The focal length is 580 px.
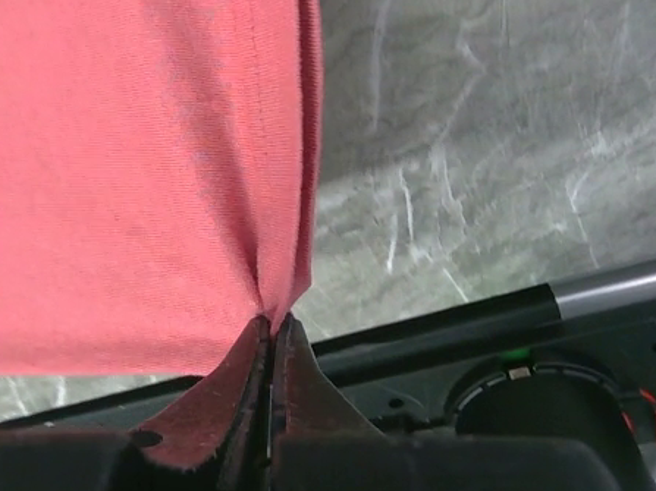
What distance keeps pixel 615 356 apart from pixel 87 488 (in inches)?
9.00

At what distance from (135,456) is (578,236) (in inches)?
7.73

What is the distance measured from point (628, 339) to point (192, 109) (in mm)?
176

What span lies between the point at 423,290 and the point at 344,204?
0.156 ft

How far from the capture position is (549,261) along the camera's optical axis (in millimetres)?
211

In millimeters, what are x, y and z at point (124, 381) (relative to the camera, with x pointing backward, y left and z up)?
(-254, 92, -62)

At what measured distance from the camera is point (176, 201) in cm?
19.1

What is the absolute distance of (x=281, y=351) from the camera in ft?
0.384

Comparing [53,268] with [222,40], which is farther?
[53,268]

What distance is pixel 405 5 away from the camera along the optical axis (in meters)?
0.166

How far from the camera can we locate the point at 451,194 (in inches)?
7.78

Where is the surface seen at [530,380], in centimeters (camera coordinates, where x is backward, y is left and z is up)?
(-21.1, -7.3, -4.9)

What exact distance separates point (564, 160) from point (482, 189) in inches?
1.05

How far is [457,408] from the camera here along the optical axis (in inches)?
8.97

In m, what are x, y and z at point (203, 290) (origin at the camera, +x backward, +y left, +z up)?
(-0.208, 0.046, -0.017)

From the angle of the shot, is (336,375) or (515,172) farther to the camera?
(336,375)

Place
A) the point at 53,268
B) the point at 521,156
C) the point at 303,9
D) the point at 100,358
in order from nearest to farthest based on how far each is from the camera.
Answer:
1. the point at 303,9
2. the point at 521,156
3. the point at 53,268
4. the point at 100,358

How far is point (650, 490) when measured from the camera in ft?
0.588

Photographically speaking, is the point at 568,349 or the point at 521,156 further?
the point at 568,349

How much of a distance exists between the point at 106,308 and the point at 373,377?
11.0 centimetres

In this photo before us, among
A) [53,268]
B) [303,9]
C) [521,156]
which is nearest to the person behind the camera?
[303,9]

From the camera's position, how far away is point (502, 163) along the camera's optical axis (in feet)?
0.627

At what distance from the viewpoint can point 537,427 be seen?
0.195 m
